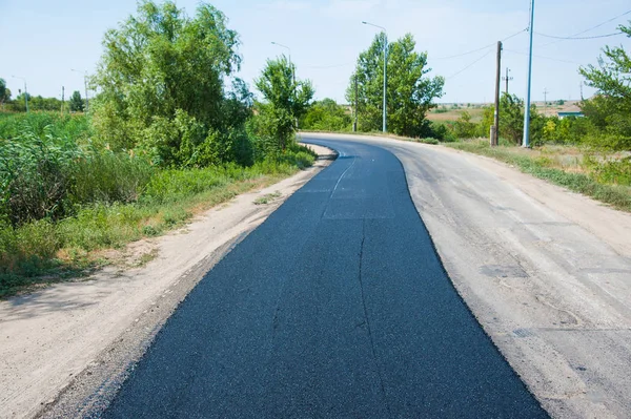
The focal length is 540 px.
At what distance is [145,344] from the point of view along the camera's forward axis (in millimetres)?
5539

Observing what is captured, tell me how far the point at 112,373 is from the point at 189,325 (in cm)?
117

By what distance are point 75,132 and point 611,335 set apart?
26.5 m

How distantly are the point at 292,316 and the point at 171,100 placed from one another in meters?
18.6

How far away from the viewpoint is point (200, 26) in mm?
23594

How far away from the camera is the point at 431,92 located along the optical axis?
62.9m

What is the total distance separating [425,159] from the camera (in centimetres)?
2709

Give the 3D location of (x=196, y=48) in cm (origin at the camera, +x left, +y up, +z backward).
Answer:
(497, 669, -2242)

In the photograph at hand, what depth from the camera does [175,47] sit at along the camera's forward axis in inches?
864

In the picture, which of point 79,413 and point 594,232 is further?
point 594,232

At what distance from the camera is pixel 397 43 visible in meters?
62.1

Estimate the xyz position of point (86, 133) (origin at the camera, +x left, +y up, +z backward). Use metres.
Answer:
(11.01, 3.64, -25.94)

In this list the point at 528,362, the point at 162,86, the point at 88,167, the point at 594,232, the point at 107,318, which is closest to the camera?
the point at 528,362

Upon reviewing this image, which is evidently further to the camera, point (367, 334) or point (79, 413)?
point (367, 334)

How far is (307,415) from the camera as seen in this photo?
13.5ft

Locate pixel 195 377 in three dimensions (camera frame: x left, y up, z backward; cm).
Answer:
(107, -149, -477)

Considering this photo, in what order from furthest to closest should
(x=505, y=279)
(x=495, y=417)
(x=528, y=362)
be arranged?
1. (x=505, y=279)
2. (x=528, y=362)
3. (x=495, y=417)

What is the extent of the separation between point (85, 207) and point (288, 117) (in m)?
15.2

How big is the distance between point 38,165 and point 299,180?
31.4 feet

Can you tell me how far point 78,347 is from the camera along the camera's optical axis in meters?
5.62

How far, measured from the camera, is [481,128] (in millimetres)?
69812

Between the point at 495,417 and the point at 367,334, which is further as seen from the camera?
the point at 367,334

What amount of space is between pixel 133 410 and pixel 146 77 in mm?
20091
